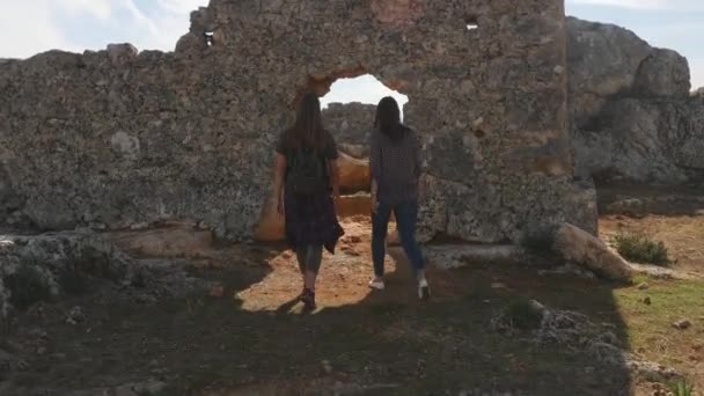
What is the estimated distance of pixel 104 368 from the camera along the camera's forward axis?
4148 millimetres

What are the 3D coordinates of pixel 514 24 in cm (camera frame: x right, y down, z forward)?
(156, -166, 702)

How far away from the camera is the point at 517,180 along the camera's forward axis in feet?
23.4

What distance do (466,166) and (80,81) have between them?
4.08 metres

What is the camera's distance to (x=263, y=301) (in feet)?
18.8

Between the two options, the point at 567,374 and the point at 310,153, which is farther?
the point at 310,153

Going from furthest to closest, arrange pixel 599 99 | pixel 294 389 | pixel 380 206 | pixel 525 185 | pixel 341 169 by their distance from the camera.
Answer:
pixel 599 99
pixel 341 169
pixel 525 185
pixel 380 206
pixel 294 389

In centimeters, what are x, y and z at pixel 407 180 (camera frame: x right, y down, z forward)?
(42, -14, 563)

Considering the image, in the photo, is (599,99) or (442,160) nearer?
(442,160)

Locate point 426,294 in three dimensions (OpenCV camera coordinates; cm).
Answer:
(57, 74, 562)

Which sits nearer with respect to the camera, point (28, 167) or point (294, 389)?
point (294, 389)

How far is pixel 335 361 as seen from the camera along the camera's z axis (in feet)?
14.0

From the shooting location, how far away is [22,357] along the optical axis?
4.25 metres

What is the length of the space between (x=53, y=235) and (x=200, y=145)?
7.12 feet

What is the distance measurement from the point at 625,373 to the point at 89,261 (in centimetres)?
392

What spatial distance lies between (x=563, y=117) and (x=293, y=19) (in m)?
2.82

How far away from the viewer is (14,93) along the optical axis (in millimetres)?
7773

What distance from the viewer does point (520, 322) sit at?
4.85m

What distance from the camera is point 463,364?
4219 mm

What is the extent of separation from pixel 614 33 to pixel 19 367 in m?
14.0

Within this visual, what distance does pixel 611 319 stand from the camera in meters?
5.22

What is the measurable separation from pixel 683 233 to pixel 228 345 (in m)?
7.12

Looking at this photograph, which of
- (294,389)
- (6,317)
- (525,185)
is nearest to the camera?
(294,389)
